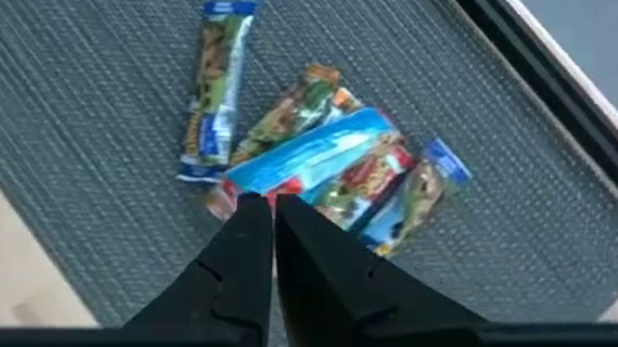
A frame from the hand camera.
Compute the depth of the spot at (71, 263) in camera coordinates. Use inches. 13.9 in
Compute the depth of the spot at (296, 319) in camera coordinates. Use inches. 3.4 in
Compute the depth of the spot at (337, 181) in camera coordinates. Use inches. 14.7 in
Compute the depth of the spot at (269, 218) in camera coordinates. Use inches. 3.6 in
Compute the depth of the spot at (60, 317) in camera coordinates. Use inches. 13.8 in
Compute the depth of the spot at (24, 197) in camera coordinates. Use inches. 13.8 in
